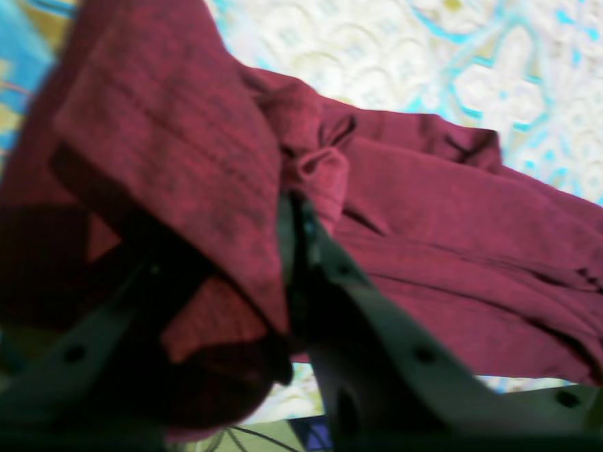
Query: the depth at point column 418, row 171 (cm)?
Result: 21.8 centimetres
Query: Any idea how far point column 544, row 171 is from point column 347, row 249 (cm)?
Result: 19.5 centimetres
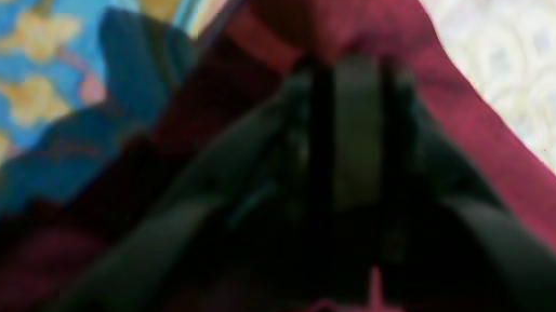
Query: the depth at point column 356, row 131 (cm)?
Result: 9.8 centimetres
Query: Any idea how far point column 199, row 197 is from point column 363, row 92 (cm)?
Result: 3.4 centimetres
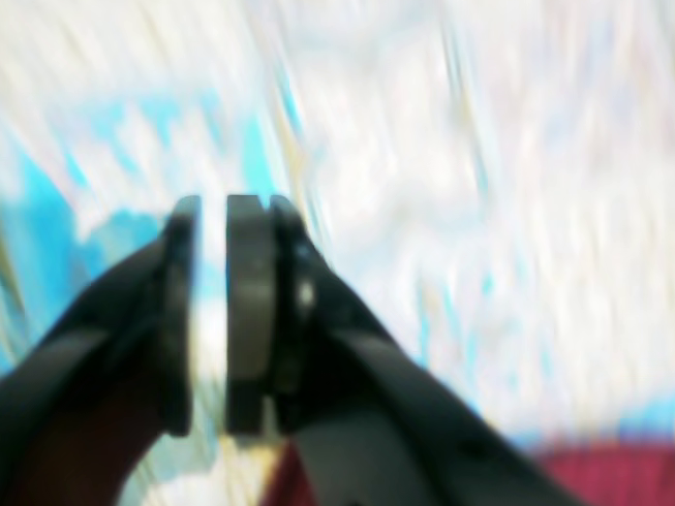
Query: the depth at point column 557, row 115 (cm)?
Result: 24.9 centimetres
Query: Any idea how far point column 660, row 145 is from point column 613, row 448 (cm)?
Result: 12.7 centimetres
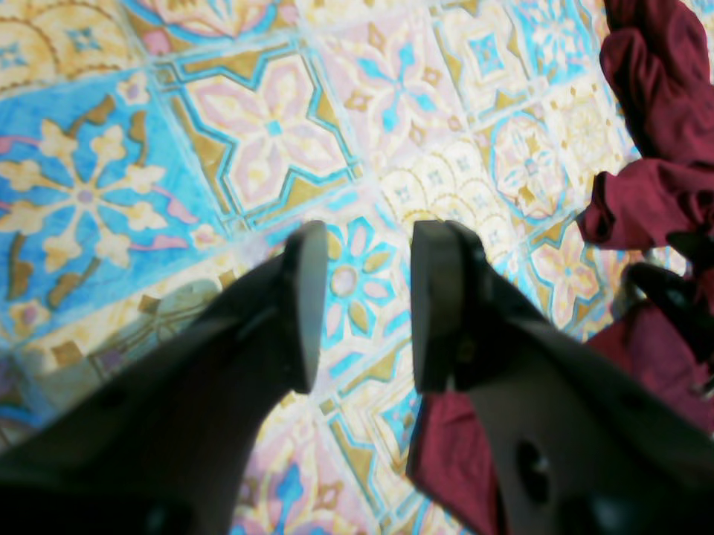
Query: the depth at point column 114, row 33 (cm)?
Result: 18.7 centimetres
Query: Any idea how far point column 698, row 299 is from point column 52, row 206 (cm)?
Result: 46.0 centimetres
